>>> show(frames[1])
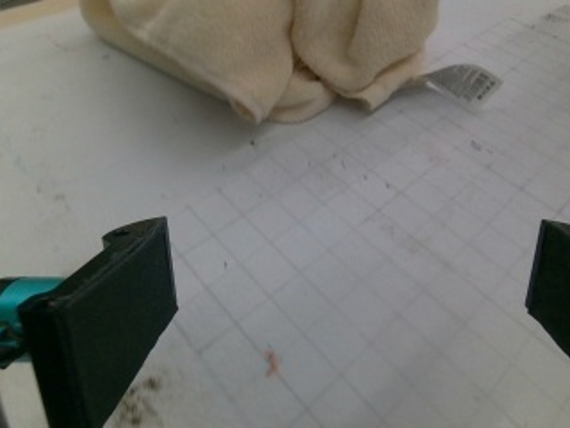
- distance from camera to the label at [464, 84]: 10.9 inches
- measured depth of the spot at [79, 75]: 11.5 inches
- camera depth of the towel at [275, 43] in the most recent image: 9.2 inches
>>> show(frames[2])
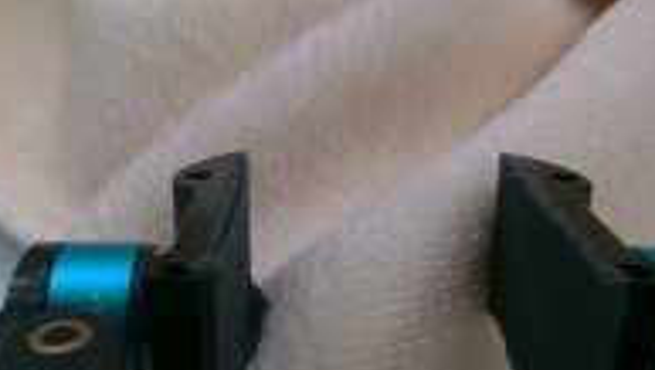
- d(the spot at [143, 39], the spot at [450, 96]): 2.3 inches
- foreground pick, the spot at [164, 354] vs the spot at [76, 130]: the spot at [164, 354]
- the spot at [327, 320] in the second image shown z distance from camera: 4.1 inches
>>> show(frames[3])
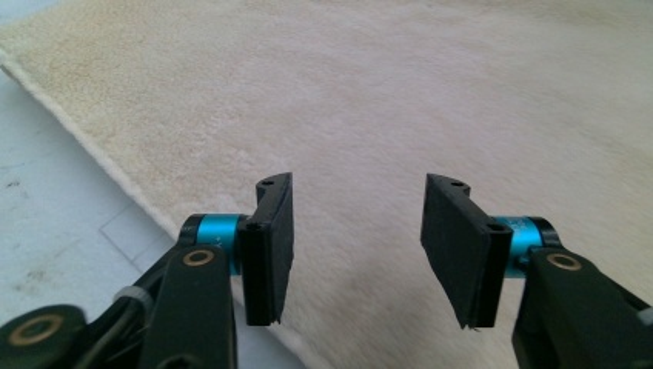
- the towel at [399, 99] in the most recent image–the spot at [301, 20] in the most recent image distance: 3.9 inches
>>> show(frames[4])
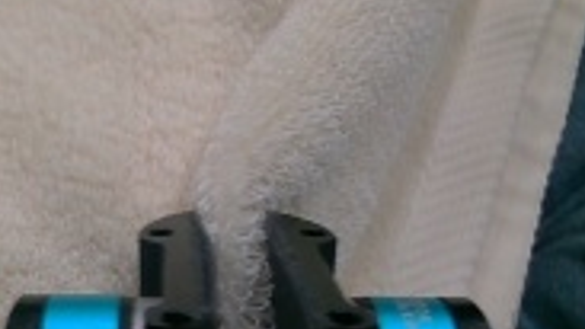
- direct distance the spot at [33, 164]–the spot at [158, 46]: 1.9 inches
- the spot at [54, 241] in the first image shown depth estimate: 8.0 inches
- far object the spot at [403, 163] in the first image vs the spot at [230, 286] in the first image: the spot at [403, 163] in the first image
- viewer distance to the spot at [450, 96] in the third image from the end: 5.6 inches
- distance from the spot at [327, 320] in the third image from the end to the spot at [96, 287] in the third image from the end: 1.4 inches
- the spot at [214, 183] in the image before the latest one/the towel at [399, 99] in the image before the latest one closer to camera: the spot at [214, 183] in the image before the latest one
